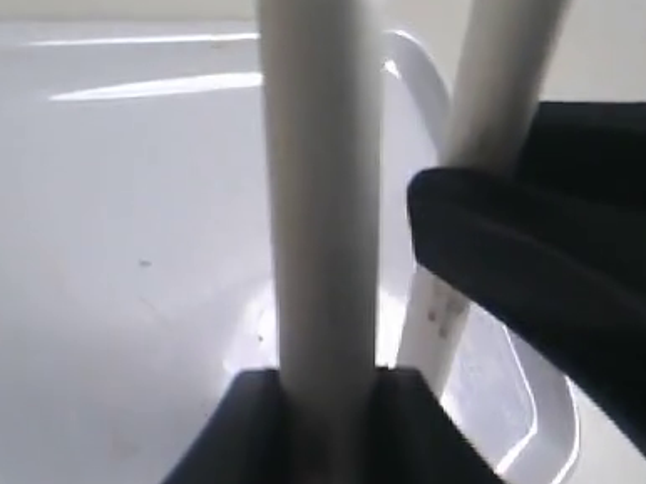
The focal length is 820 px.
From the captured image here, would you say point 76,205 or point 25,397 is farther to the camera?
point 76,205

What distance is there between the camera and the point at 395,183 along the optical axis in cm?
32.2

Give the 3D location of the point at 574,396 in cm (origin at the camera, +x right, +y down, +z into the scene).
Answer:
(11.7, 7.1, 38.9)

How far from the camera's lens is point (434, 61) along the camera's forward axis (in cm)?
38.0

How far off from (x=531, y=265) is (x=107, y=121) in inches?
5.48

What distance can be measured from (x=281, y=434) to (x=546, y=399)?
11.12 inches

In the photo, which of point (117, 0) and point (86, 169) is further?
point (117, 0)

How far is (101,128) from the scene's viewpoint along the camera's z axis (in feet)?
0.71

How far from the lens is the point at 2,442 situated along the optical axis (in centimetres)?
17.4

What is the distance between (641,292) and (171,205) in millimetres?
148

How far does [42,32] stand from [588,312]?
0.16m

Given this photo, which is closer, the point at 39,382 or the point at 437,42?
the point at 39,382

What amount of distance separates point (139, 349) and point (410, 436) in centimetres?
12.5

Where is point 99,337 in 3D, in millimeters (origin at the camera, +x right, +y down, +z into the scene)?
(-53, 23, 198)

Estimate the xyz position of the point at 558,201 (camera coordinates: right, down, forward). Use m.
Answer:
(0.034, -0.006, 0.120)

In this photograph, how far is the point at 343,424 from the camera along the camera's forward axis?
10.5 centimetres

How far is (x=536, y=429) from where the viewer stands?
0.35 meters

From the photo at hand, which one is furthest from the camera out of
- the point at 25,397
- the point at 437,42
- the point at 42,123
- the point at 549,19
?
the point at 437,42

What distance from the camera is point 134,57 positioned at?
234 millimetres

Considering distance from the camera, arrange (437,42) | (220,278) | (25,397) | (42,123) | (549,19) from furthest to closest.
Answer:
(437,42)
(220,278)
(42,123)
(25,397)
(549,19)

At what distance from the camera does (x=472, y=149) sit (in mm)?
123

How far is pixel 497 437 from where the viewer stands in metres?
0.33
